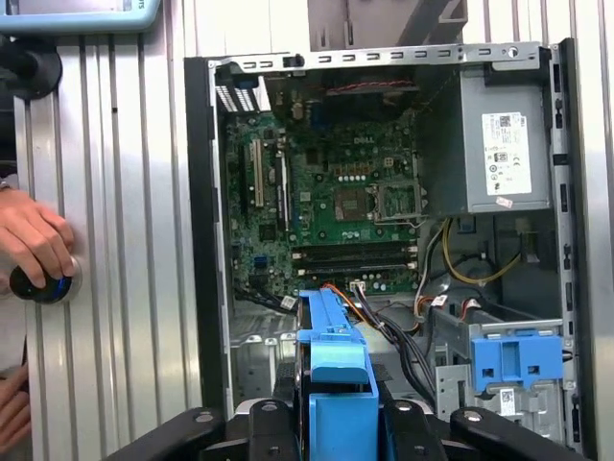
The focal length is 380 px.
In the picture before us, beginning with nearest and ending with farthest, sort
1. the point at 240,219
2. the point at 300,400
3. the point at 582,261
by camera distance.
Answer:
the point at 300,400, the point at 582,261, the point at 240,219

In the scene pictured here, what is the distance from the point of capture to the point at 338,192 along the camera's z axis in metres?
0.499

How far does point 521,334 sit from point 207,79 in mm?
376

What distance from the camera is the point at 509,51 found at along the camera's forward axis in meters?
0.348

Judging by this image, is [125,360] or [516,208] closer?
[516,208]

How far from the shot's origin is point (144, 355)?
0.517 m

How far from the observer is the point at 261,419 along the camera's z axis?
10.6cm

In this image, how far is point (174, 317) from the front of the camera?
0.518 meters

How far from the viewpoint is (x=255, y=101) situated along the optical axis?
45.8 cm

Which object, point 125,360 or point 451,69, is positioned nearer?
point 451,69

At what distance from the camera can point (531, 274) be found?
1.343 feet

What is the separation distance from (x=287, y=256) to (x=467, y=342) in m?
0.238

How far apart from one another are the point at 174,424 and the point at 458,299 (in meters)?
0.452

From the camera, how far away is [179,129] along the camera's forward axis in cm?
52.0

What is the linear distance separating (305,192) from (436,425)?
405 millimetres

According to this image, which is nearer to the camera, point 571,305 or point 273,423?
point 273,423

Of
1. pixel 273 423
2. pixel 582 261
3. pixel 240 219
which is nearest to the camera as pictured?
pixel 273 423

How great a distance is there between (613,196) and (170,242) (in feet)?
2.017

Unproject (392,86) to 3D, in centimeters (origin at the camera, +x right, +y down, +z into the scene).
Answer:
(8.3, -13.9, 35.7)

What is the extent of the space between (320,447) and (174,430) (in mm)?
44

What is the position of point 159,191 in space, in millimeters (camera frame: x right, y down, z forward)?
(-198, -59, 519)

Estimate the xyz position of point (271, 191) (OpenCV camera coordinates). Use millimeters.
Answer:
(-43, -57, 498)

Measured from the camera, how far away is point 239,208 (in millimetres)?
499
